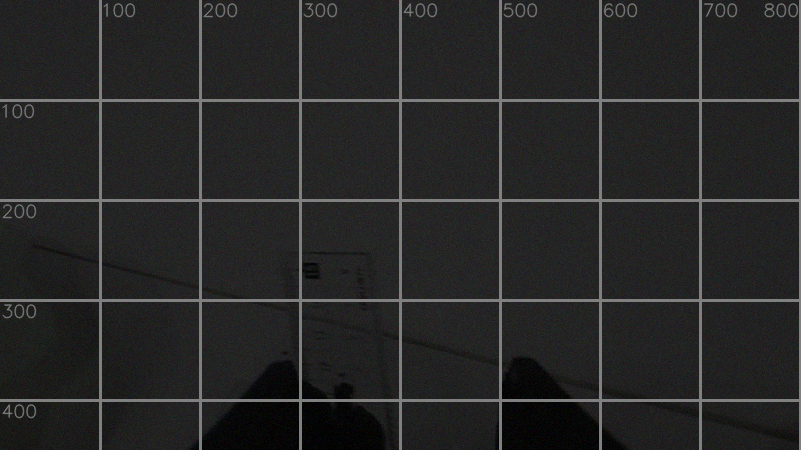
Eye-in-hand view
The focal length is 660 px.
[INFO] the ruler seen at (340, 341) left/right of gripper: left
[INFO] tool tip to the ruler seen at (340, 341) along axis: 6 centimetres
